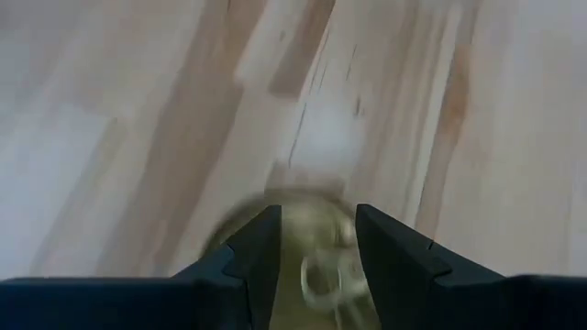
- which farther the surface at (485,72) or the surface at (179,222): The surface at (485,72)
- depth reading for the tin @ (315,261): 15.9 centimeters
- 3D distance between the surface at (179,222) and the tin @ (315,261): 7.8 centimeters
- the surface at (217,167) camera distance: 17.4 centimeters
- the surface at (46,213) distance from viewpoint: 16.1 centimeters
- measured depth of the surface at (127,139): 17.5 centimeters
